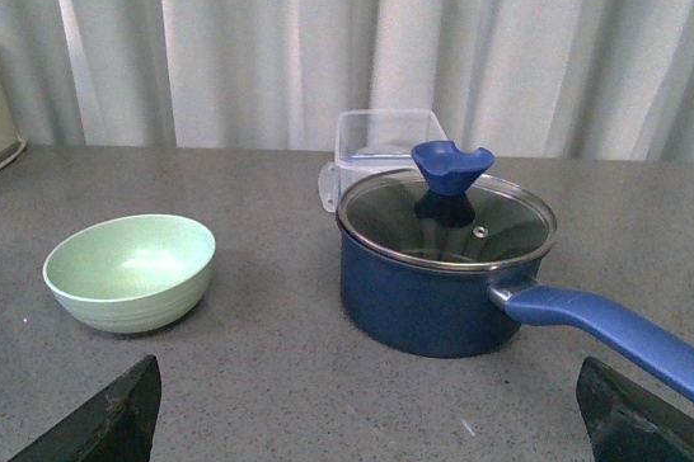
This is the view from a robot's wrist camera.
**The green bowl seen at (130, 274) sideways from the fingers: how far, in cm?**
18.0 cm left.

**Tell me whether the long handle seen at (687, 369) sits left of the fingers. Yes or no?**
no

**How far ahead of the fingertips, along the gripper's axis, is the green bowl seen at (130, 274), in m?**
0.312 m or so.

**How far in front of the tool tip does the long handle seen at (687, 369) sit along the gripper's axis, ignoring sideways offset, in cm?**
Roughly 10.2 cm.

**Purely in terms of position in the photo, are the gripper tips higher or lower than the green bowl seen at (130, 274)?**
The gripper tips are lower in the photo.

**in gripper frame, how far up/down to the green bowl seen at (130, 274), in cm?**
Shift 17.5 cm down.

